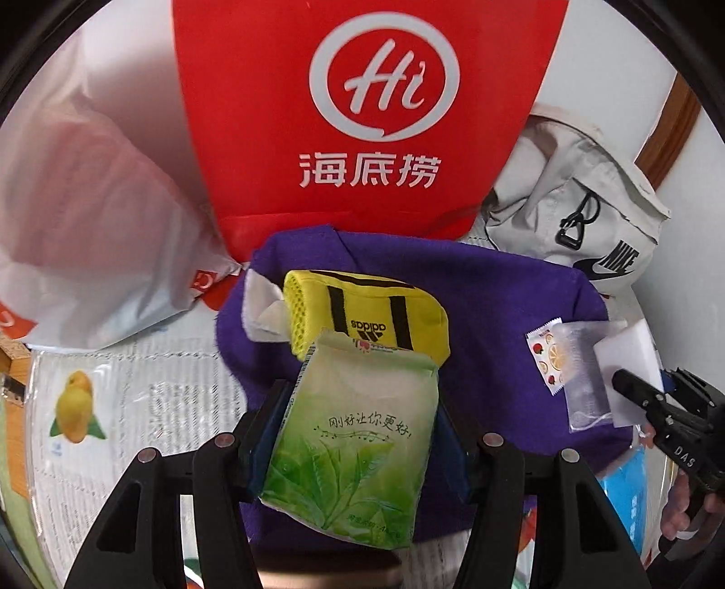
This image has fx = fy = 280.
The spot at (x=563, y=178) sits 17.9 centimeters from the camera.
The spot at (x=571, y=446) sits 17.6 centimeters from the camera.
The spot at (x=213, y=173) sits 14.5 centimeters from the camera.
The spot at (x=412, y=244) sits 21.3 centimeters from the camera.
